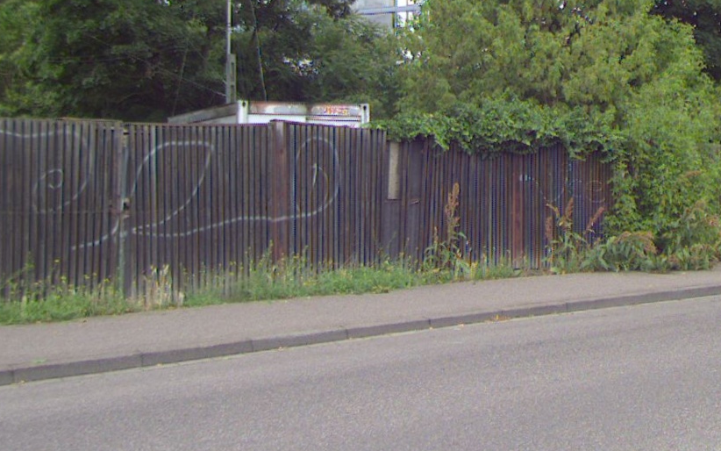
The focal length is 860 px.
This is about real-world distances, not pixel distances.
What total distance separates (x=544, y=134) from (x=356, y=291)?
4550mm

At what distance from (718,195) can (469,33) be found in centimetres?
557

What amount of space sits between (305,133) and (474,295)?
2954mm

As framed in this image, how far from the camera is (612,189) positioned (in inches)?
560

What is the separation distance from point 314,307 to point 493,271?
3.62 metres

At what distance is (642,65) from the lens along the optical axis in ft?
55.8

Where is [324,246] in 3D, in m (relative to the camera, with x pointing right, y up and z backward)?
(-0.45, -0.25, -11.30)

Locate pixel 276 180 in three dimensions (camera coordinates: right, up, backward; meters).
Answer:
(-1.02, 0.55, -10.88)

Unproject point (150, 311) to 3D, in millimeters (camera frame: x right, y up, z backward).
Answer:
(-2135, -843, -9154)

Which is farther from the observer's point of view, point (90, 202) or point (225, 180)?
point (225, 180)

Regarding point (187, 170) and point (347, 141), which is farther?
point (347, 141)

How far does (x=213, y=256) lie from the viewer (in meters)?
10.5

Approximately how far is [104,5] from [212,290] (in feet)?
62.2

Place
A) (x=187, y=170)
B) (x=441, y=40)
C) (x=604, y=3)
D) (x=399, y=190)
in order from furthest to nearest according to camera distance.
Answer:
(x=441, y=40), (x=604, y=3), (x=399, y=190), (x=187, y=170)

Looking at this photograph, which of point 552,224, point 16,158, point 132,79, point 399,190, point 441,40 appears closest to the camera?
point 16,158

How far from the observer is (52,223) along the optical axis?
9492 millimetres

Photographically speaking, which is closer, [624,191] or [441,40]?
[624,191]

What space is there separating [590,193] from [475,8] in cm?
415

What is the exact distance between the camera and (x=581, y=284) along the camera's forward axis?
10.6 metres

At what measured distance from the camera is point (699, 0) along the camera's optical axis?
781 inches

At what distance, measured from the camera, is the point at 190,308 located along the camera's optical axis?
9.31 metres

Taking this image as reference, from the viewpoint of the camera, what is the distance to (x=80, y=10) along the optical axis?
27736 mm

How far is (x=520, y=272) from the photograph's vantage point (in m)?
11.9
